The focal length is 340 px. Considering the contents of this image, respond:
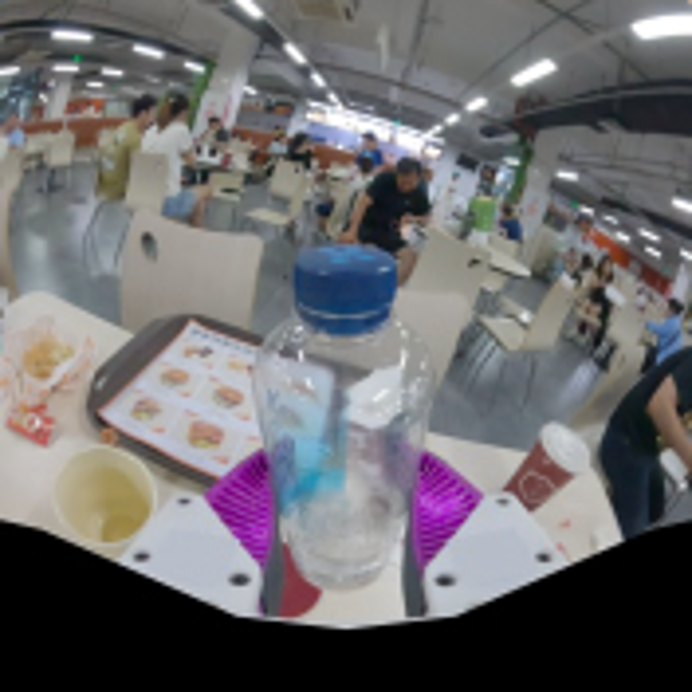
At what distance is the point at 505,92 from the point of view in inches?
173.37

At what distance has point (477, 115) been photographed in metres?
5.571

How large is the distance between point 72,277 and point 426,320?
8.374ft

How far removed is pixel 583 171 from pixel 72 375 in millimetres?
7964

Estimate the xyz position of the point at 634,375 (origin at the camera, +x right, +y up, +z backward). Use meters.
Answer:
(1.305, -0.172, -1.125)

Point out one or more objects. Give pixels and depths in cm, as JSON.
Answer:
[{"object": "blue screw cap", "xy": [347, 288], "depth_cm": 8.0}]

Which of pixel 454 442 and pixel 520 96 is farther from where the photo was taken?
pixel 520 96

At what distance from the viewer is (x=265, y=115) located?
5.837 meters

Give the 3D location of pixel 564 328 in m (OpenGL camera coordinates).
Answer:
(2.974, 0.181, -4.002)

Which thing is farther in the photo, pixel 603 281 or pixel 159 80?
pixel 159 80

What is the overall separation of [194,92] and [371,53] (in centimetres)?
356.8

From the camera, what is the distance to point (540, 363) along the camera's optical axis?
115.04 inches

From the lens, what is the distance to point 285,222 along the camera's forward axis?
258.3cm

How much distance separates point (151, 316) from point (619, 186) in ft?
26.066

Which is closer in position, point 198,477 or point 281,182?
point 198,477

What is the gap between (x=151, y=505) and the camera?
0.683 feet

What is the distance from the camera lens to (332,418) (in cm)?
8.4

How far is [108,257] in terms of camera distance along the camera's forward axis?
7.568ft
